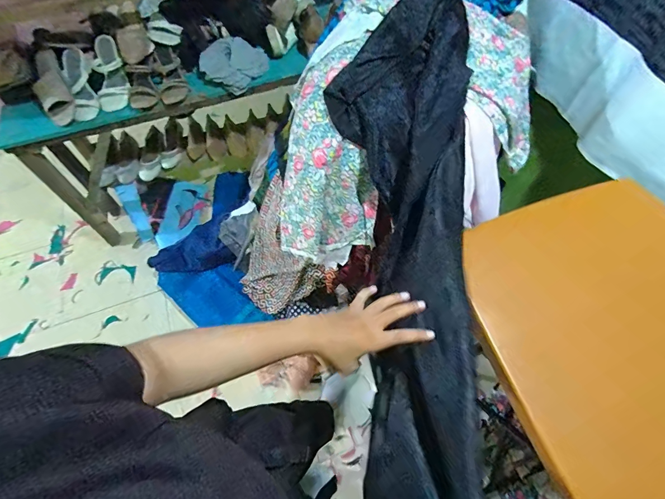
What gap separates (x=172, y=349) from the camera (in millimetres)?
382

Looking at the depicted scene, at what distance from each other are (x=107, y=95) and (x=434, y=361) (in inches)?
47.44

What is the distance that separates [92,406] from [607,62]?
3.822 feet

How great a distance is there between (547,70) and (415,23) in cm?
50.2

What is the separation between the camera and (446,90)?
0.746m

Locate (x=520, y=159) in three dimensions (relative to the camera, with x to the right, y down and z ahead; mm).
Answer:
(534, -256, 974)

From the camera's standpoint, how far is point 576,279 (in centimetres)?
58.8

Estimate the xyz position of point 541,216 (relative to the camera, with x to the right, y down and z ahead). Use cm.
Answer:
(39.8, -6.2, 65.5)

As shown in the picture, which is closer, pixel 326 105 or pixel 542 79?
pixel 326 105

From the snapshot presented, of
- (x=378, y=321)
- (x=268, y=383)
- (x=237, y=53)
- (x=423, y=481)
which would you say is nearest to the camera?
(x=423, y=481)

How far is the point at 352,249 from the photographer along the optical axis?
95.9 cm

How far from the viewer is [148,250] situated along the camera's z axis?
1.501 m

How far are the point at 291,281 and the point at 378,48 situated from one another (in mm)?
748

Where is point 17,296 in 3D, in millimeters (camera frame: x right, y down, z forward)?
(-1299, 193, 1420)

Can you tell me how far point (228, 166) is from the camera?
1.677 m

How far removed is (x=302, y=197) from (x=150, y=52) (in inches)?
27.99

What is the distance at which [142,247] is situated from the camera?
1.510 metres

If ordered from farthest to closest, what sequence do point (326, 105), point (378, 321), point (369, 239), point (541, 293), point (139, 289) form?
point (139, 289), point (369, 239), point (326, 105), point (541, 293), point (378, 321)

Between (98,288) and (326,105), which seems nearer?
(326,105)

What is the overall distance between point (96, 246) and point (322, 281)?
1101 millimetres

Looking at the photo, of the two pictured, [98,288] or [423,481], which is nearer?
[423,481]

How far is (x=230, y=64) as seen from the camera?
1.042m

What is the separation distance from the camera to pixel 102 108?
1.055m
